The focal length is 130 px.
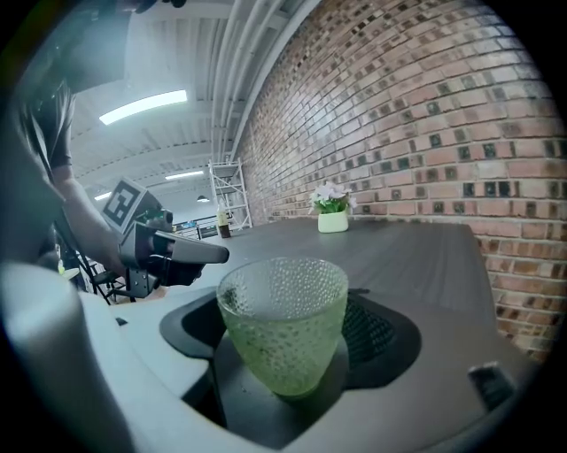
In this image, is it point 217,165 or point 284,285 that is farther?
point 217,165

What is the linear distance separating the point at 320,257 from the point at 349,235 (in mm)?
181

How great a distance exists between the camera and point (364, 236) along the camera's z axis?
394 mm

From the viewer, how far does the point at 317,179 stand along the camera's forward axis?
0.853 m

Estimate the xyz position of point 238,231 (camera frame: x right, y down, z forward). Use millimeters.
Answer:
(-344, 65, 988)

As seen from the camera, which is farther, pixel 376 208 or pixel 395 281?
pixel 376 208

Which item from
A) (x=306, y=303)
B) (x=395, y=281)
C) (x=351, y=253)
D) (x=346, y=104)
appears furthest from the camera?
(x=346, y=104)

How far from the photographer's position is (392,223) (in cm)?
45.7

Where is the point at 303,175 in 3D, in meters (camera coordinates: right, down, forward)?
(0.148, -0.357, 0.970)

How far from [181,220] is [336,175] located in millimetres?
5434

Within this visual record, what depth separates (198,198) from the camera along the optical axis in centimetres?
439.9

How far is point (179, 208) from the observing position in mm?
4167

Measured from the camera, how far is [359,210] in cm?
63.7

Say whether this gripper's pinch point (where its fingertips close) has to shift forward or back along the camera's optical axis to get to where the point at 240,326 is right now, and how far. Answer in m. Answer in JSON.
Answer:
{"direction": "back", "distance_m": 0.055}

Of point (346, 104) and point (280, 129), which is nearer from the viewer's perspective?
point (346, 104)

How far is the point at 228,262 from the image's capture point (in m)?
0.386

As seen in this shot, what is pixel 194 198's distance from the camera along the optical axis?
4.364 m

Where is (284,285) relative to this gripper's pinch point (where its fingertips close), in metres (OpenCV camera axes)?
(0.008, -0.003, -0.005)

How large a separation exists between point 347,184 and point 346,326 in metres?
0.721

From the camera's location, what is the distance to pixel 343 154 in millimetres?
634

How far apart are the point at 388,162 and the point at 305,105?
0.700 meters

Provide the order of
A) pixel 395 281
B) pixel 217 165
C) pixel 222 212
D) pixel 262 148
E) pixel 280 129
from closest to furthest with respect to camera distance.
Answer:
pixel 395 281
pixel 222 212
pixel 280 129
pixel 262 148
pixel 217 165

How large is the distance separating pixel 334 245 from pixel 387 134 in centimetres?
51.8

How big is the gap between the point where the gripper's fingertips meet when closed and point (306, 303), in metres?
0.029

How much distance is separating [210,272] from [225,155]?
156.93 inches

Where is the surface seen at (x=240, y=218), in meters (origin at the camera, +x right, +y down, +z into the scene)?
(-1.150, -0.105, 3.447)

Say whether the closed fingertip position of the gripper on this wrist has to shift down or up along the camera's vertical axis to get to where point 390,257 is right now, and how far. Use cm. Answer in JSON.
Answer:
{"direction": "down", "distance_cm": 2.1}
